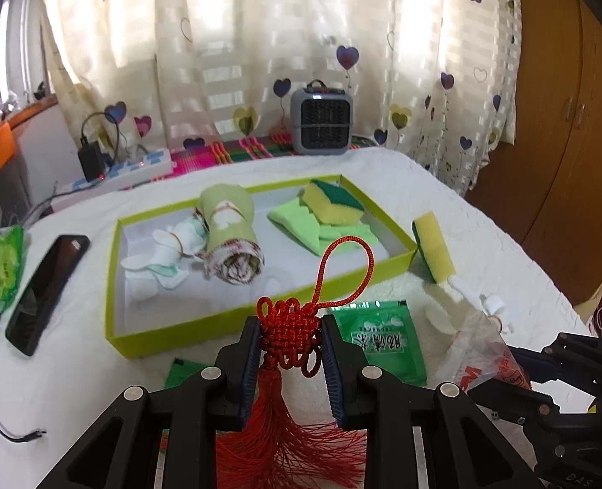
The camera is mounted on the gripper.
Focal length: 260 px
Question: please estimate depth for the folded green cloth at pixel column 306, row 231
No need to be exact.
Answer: 26 centimeters

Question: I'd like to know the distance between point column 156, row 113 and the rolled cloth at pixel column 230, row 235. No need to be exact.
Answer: 42 centimeters

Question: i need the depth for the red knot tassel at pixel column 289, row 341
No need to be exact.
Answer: 11 centimeters

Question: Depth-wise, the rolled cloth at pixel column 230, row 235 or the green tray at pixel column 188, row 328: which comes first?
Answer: The green tray

